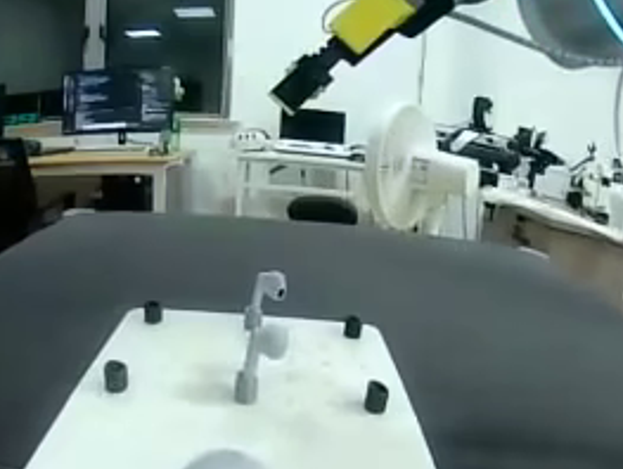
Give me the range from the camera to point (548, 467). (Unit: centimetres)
about 19.4 cm

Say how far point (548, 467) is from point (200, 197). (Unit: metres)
about 2.532 m

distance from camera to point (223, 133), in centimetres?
about 258.3 cm

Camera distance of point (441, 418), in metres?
about 0.227 m

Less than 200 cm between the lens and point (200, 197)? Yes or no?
no

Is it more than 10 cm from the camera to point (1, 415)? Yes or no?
yes

